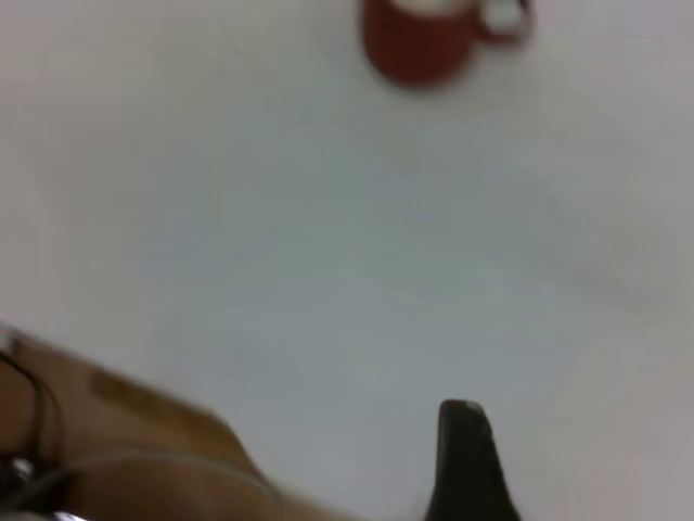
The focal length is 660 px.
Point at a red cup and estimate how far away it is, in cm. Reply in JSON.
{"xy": [415, 49], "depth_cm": 45.3}
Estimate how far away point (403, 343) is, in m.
0.44
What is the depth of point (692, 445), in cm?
41.5
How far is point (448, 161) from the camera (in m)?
0.47
